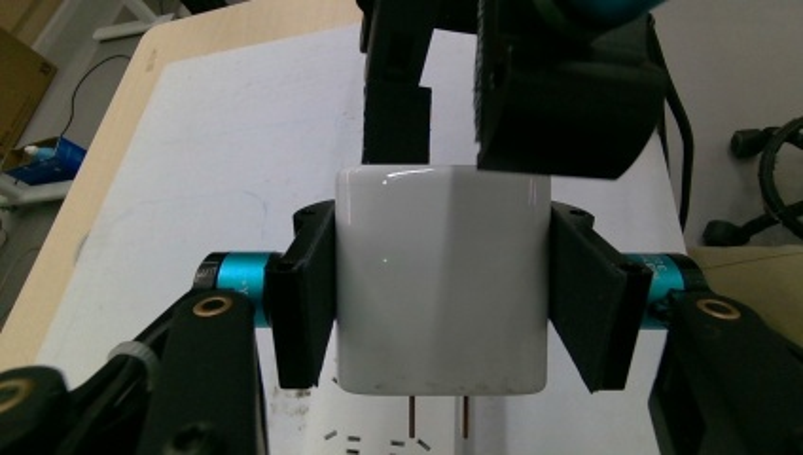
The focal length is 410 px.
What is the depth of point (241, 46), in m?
0.48
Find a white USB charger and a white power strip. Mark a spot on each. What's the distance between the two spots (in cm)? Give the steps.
White USB charger: at (446, 285), depth ≈ 8.6 cm
White power strip: at (313, 436), depth ≈ 23.4 cm
Difference in the image plane ≈ 12.3 cm
Depth difference = 23.4 − 8.6 = 14.8 cm
Distance = √(difference in the image plane² + depth difference²) = √(12.3² + 14.8²) = 19.2 cm
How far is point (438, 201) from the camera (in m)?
0.09
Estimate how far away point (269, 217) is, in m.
0.35
